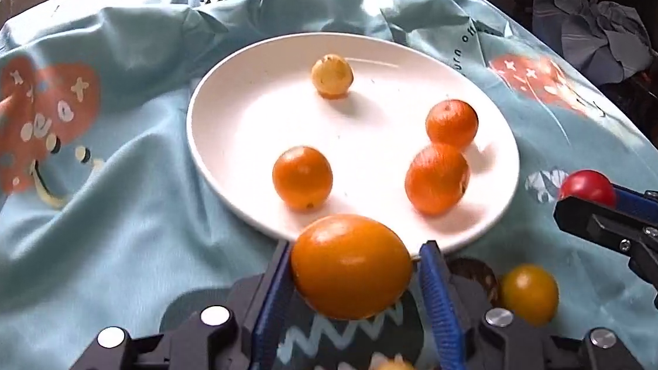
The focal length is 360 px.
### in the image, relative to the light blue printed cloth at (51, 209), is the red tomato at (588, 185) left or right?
Right.

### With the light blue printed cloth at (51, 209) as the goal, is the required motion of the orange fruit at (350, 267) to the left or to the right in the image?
Left.

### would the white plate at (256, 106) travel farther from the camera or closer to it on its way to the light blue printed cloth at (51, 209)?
Closer.

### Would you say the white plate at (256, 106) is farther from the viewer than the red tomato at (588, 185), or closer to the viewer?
Farther.

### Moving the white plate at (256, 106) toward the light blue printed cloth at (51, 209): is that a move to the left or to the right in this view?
Left.

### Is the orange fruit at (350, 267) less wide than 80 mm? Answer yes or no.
Yes.

